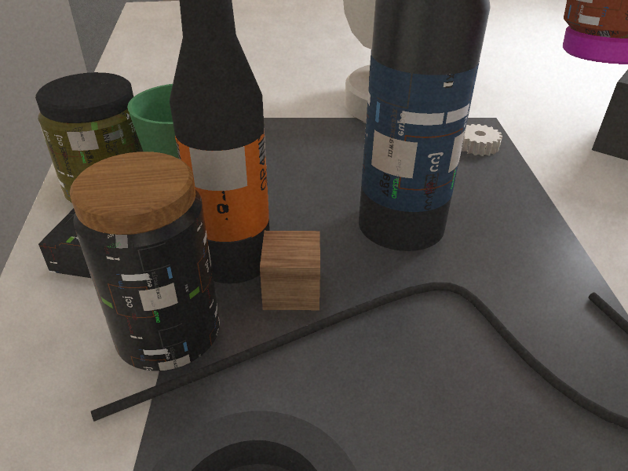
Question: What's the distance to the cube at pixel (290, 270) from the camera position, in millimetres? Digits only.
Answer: 358

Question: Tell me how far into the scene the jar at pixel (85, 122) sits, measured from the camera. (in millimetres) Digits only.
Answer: 428

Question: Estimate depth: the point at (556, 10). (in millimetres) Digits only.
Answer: 1028

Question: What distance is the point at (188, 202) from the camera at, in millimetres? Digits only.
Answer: 283

